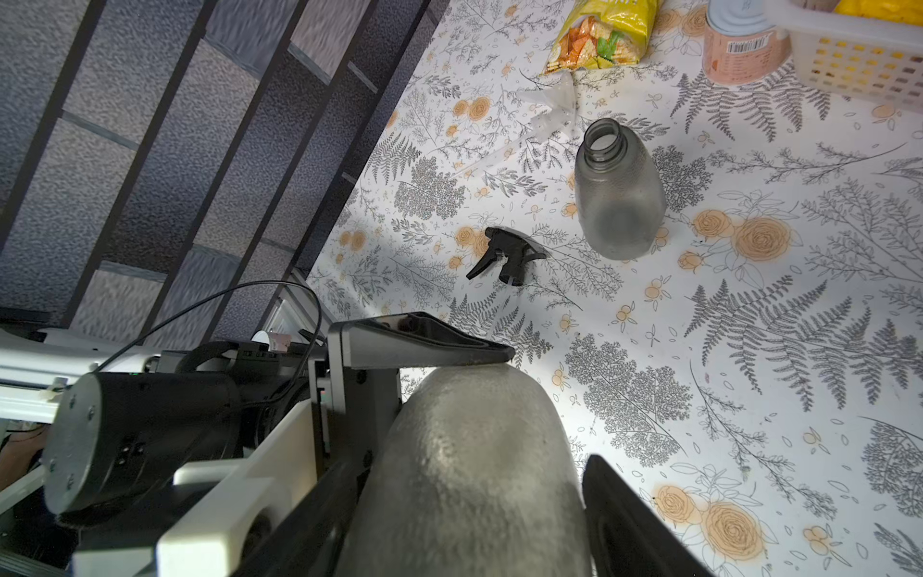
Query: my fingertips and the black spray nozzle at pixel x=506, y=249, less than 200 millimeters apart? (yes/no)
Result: no
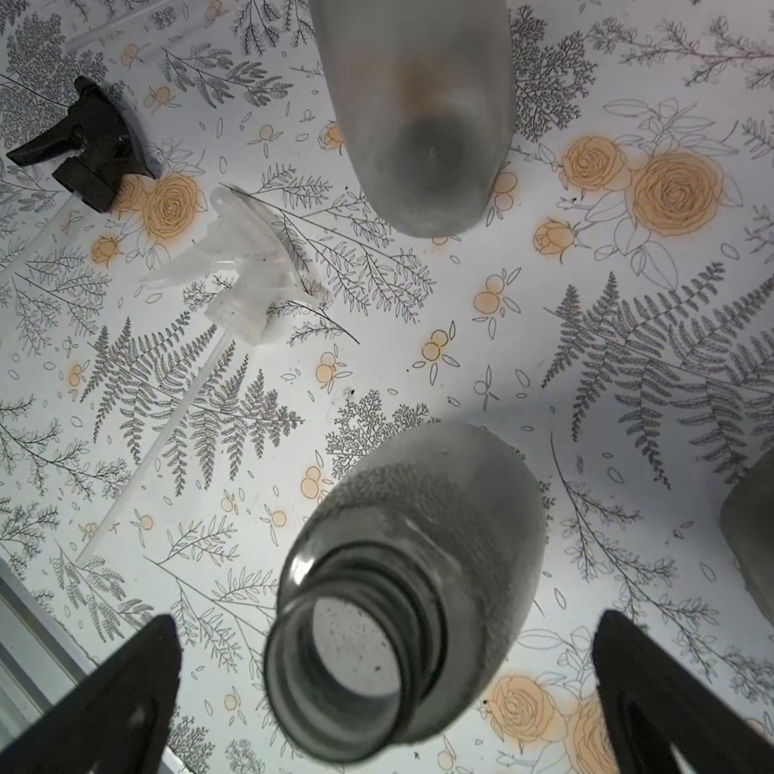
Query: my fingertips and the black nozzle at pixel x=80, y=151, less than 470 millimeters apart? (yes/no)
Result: yes
